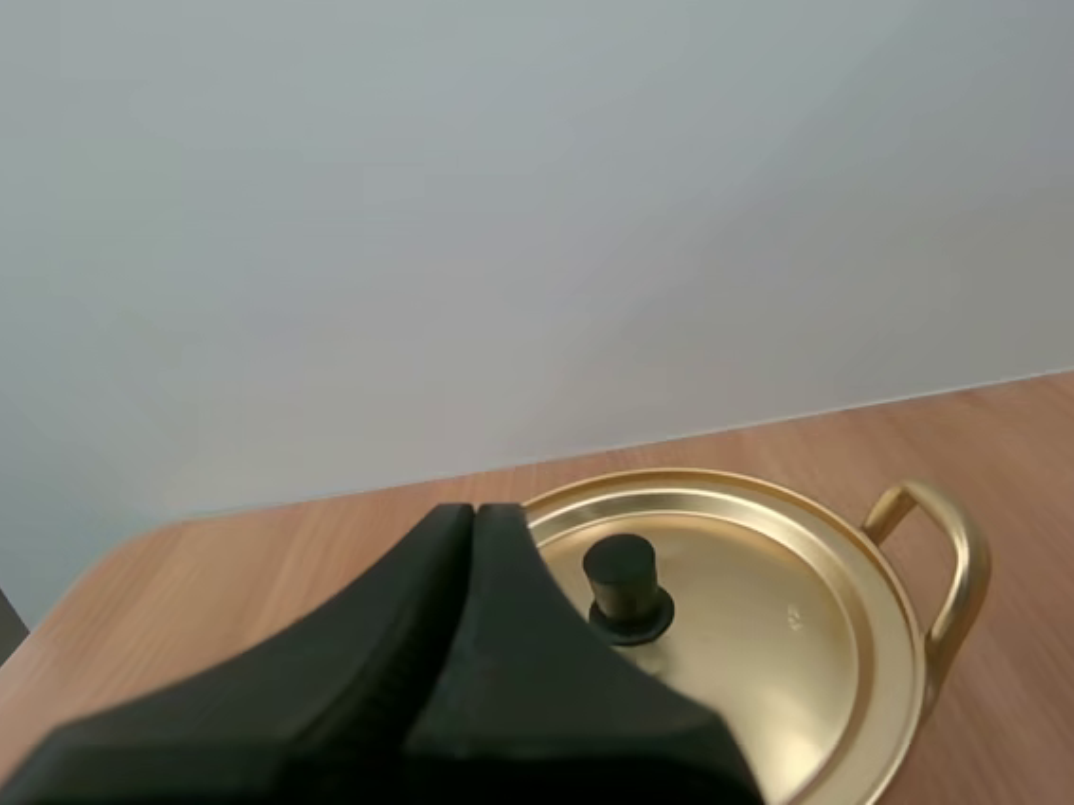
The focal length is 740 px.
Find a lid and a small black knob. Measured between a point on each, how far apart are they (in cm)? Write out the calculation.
Lid: pixel (792, 633), depth ≈ 22.2 cm
Small black knob: pixel (631, 610), depth ≈ 22.4 cm
Offset in the image plane ≈ 4.9 cm
Depth offset = 22.4 - 22.2 = 0.2 cm
Total distance = √(offset in the image plane² + depth offset²) = √(4.9² + 0.2²) = 4.9 cm
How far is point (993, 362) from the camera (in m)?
0.434
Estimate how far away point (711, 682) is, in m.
0.210
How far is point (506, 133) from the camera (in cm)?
37.3
